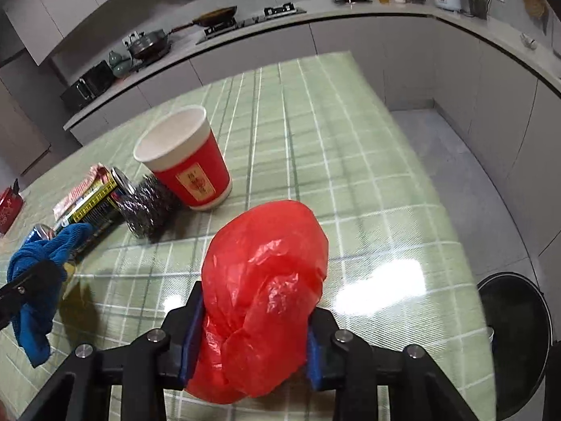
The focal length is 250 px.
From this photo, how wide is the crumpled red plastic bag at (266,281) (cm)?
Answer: 4.5
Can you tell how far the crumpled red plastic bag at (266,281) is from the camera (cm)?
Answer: 8.9
